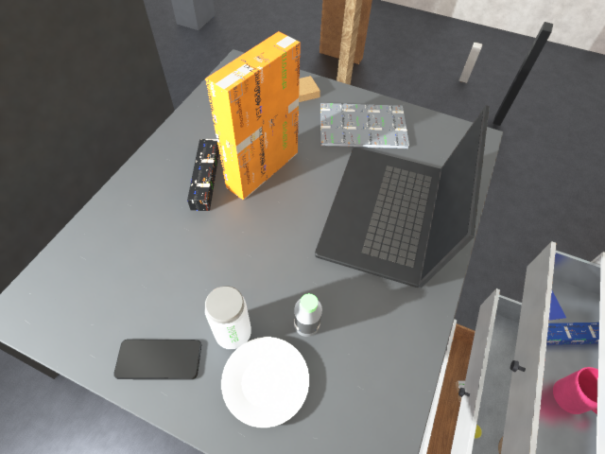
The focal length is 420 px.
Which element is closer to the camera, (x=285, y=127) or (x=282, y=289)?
(x=282, y=289)

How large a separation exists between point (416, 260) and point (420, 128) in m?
0.424

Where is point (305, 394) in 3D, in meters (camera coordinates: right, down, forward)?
(0.006, 0.289, 0.721)

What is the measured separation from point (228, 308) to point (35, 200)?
0.879m

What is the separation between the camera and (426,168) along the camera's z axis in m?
1.030

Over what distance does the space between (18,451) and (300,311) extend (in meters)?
1.383

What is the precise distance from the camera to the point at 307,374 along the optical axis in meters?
0.740

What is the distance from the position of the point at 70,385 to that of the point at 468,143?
1620mm

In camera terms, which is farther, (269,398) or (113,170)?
(113,170)

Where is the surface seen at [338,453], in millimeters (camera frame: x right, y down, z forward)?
(60, 372, 687)

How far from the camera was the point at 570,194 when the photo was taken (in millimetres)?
2189

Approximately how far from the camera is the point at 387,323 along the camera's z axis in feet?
2.677

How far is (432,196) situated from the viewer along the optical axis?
3.221 ft

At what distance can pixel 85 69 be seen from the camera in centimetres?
121.6

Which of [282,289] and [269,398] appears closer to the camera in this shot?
[269,398]

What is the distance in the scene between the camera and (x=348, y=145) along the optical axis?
3.538 ft

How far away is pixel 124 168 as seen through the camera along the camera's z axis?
1.019 m

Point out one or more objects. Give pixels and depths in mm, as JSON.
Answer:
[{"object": "plate", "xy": [265, 382], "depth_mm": 743}, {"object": "bottle", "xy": [307, 315], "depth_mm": 729}, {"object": "box", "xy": [308, 89], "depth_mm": 1169}]
